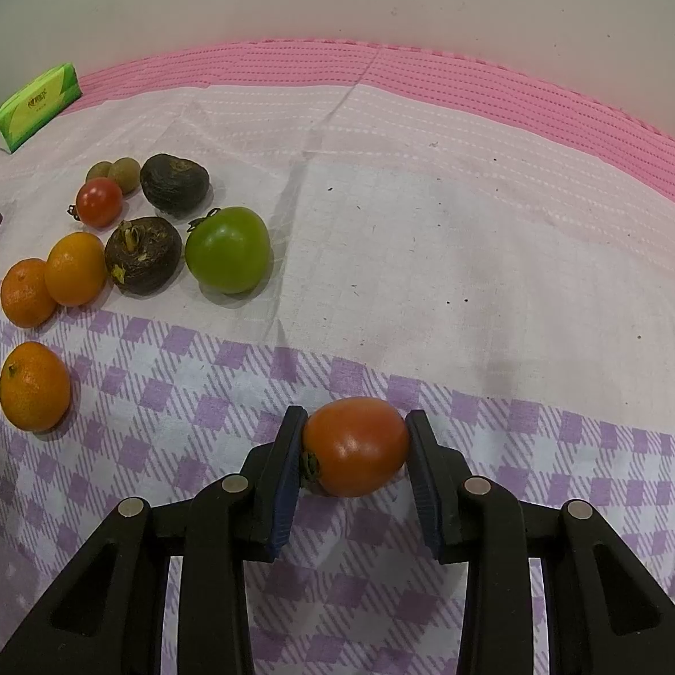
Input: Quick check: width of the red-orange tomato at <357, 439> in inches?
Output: 1.1 inches
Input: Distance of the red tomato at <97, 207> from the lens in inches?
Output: 6.1 inches
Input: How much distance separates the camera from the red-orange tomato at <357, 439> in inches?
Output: 3.8 inches
